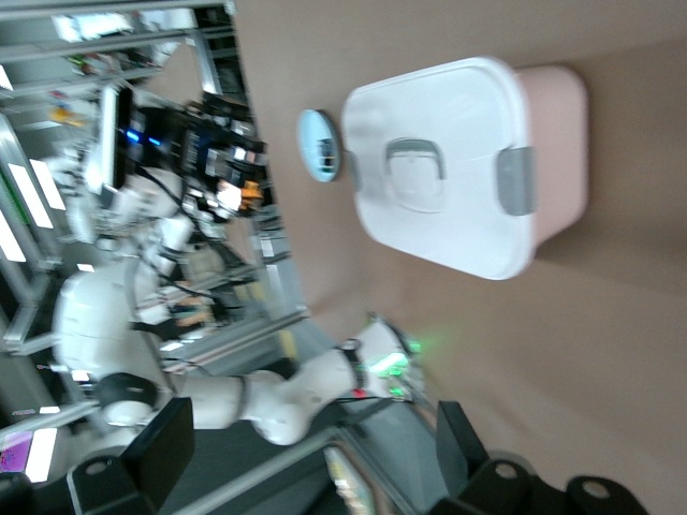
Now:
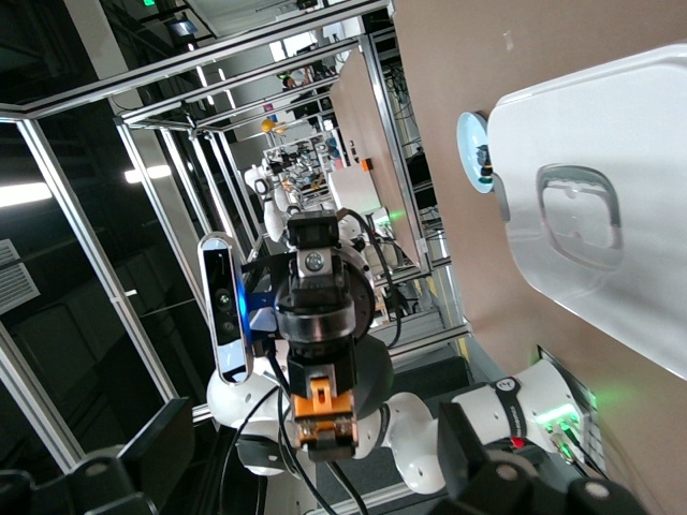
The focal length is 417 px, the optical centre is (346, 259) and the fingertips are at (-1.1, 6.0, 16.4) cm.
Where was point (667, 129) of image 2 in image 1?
[470, 110]
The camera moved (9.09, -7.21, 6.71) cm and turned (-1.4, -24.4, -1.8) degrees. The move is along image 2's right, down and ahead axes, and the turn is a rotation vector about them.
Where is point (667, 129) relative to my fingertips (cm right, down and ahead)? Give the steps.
Match in image 1: (470, 110)
Lens distortion: small
Corrected for the turn = (470, 110) rotated by (1.4, 24.4, 1.8) degrees = (718, 64)
Shift in y = 64 - 129 = -65 px
Pixels from centre = 64 - 259 = -195 px
Depth = (focal length * move down - pixels from centre * move ahead) / shift = (417 * (-7.21) - (-195) * 6.71) / (-65) = (-3006.57 - (-1308.45)) / (-65) = -1698.12 / (-65) = 26.1 cm
Right of the camera ~ 20.3 cm
Down from the camera ~ -8.3 cm
From the fingertips = (right, down, depth) - fingertips = (20.3, -8.3, 26.1) - (-1.1, 6.0, 16.4) = (21.4, -14.3, 9.7) cm
Would closing now pinch that exact spot? no
